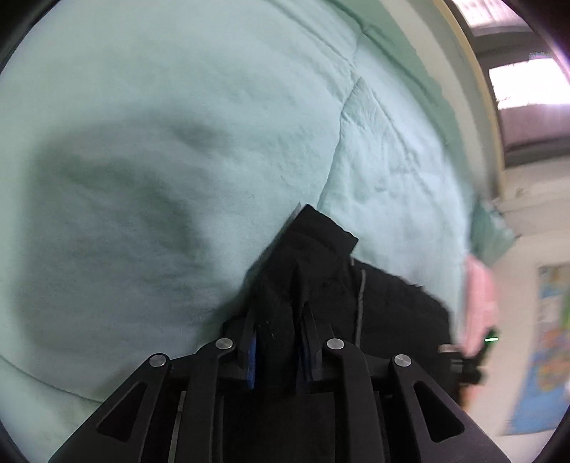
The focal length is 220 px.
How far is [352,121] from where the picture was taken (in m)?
0.199

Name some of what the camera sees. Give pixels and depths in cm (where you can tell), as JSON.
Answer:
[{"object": "wall map", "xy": [549, 338]}, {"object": "large black garment", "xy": [385, 306]}, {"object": "window", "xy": [527, 82]}, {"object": "mint-green quilt", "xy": [177, 124], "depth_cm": 9.8}]

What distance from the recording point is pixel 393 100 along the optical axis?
0.926 feet

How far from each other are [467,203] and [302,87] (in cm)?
78.8

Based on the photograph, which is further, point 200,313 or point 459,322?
point 459,322

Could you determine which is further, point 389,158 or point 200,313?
point 389,158

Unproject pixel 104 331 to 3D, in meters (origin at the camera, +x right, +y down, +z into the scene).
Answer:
(-0.082, 0.041, 0.071)

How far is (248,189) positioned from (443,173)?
1.828 ft

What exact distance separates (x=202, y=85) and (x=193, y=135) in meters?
0.040

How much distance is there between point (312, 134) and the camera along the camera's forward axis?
0.160 meters

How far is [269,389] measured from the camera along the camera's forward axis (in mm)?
92

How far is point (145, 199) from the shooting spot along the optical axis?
89 millimetres

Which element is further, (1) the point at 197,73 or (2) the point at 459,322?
(2) the point at 459,322

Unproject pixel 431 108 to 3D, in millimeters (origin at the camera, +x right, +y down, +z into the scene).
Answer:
(374, -338, 373)

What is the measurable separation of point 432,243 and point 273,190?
358mm

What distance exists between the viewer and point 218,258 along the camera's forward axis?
0.366ft

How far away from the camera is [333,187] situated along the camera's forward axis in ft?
0.567

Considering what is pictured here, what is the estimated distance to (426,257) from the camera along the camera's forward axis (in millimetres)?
316
